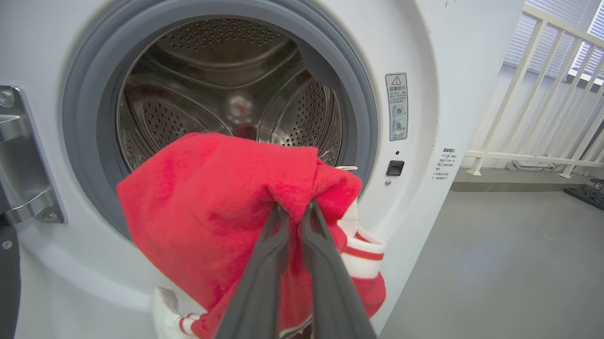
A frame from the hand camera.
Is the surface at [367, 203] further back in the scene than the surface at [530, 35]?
no
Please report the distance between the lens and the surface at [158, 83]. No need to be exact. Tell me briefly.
0.50 metres or so.
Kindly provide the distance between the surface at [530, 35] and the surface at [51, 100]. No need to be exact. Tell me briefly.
They're about 1.78 metres apart.
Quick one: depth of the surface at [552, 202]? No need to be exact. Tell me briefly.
Depth: 1.35 metres.
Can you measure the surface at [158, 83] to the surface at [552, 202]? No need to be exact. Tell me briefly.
Looks like 2.12 metres.
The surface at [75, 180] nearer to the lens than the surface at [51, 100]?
no
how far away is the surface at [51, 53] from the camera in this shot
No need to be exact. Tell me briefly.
That's 0.18 metres.
